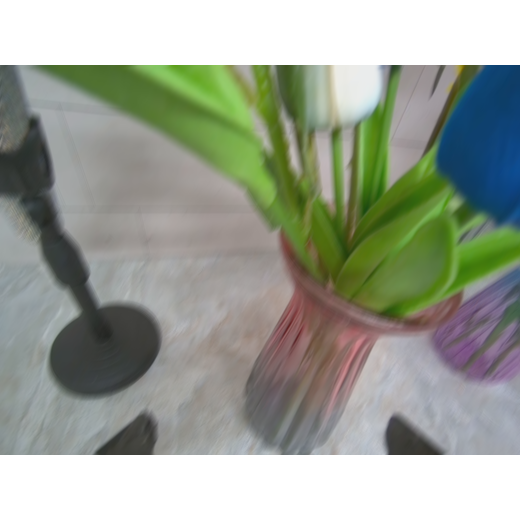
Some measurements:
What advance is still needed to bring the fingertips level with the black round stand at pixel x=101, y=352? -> Approx. 15.0 cm.
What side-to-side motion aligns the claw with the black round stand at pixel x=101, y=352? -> Looks like 19.1 cm to the left.
